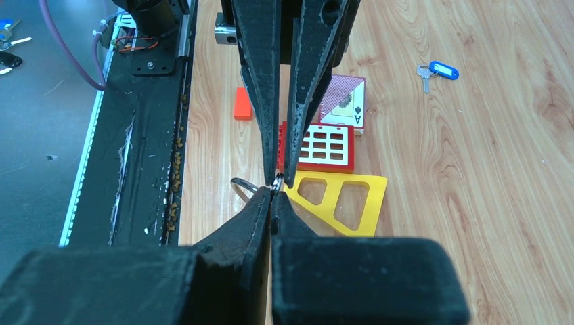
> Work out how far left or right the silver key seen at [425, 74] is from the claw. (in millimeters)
Right: 229 millimeters.
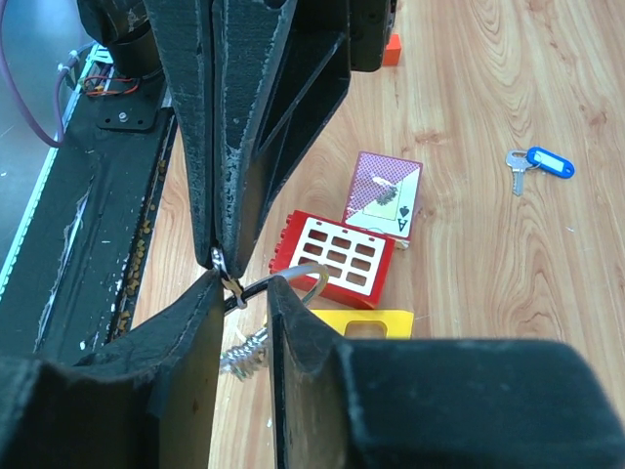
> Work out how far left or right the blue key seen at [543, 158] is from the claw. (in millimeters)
Right: 293 millimeters.
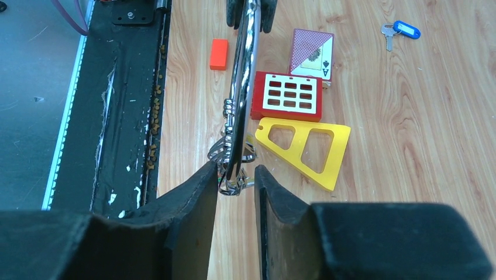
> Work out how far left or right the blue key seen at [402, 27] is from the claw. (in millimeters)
Right: 268 millimeters.
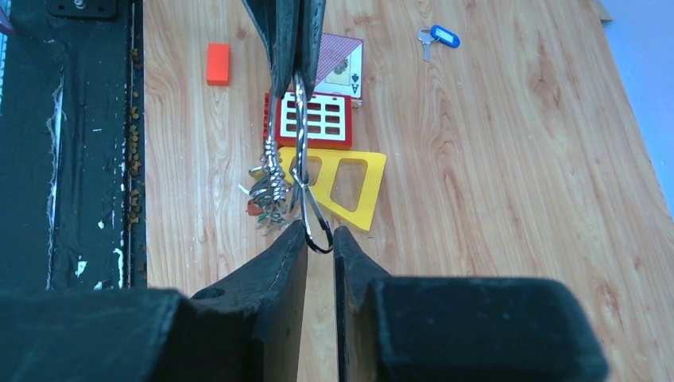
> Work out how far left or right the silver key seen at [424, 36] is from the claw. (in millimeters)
Right: 135 millimeters.
